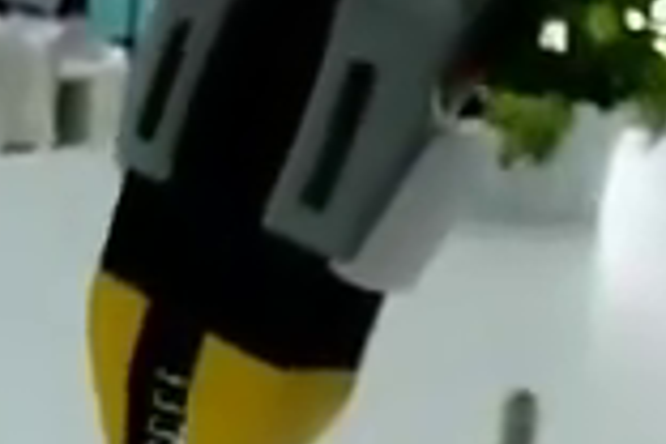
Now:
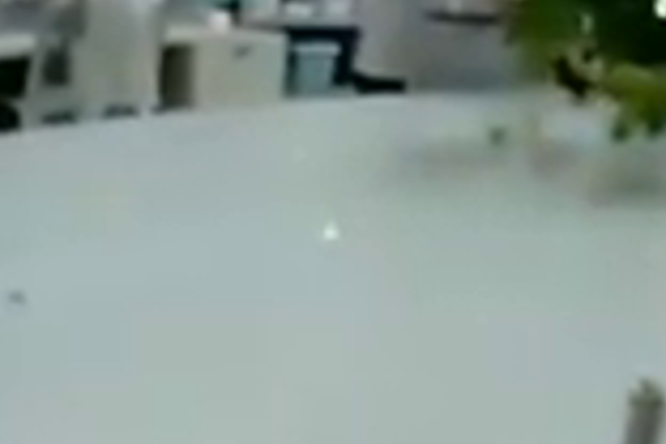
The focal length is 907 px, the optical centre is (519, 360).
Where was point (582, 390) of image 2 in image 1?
[461, 400]
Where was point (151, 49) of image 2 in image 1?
[47, 84]
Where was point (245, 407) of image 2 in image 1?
hidden
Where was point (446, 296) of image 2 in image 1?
hidden
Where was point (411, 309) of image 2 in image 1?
hidden
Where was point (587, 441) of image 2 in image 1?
out of view
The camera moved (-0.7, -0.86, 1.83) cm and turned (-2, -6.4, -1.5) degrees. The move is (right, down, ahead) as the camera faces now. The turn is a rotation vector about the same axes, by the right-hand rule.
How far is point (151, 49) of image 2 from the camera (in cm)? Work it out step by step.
Same point in image 1: (47, 84)
Lens distortion: too large to triangulate
Depth by eye ≈ 248.8 cm
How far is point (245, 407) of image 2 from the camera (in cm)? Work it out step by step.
Same point in image 1: hidden, so can't triangulate
Depth by eye ≈ 39.7 cm
